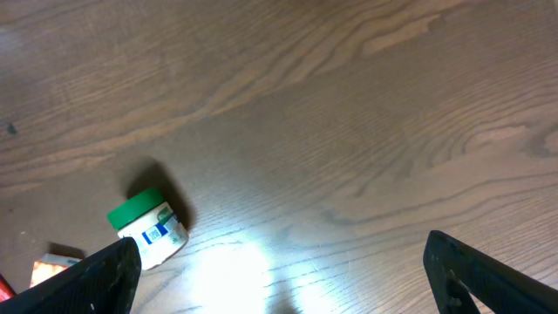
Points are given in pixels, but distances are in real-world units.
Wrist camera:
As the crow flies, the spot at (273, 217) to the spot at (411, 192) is 7.9 in.
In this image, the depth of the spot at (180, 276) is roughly 15.7 in.
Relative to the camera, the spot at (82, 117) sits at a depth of 14.9 in.
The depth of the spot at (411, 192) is 15.8 in.
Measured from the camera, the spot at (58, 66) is 14.7 in away.
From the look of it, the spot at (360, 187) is 15.7 in from the camera.
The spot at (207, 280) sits 15.8 in from the camera.
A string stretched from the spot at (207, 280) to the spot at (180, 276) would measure 1.5 in.
